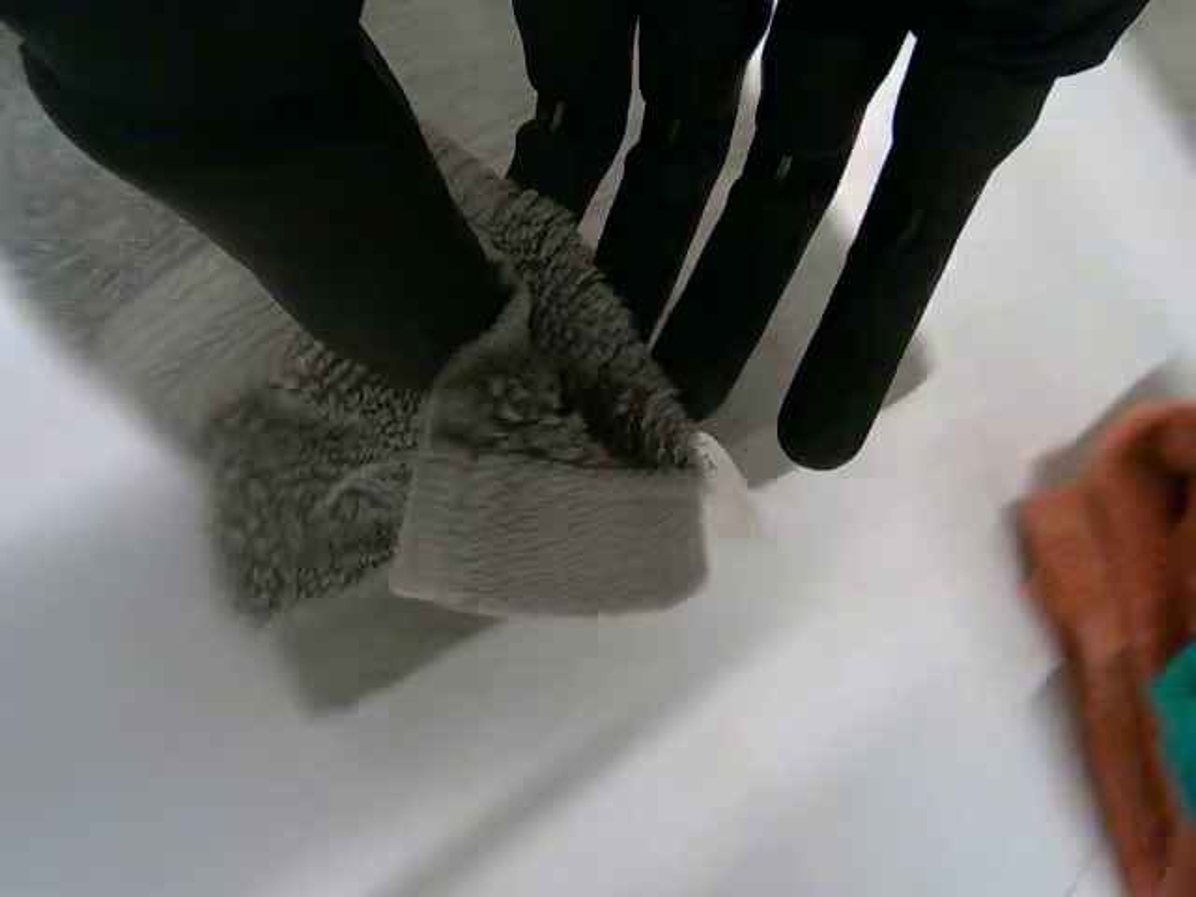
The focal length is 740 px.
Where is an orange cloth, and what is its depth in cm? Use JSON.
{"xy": [1110, 537], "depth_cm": 24.1}
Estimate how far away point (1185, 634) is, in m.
0.225
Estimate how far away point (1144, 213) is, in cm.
41.9
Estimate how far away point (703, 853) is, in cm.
18.4
